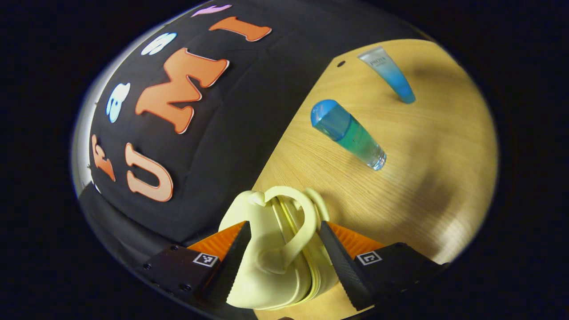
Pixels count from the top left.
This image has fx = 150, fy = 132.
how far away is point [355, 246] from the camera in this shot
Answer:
81 mm.
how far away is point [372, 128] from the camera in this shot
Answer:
271 mm.
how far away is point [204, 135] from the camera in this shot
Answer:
511 mm.
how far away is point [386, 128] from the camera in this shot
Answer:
238 mm.
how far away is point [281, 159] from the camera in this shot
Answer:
579 mm.
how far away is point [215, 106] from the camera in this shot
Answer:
479 mm.
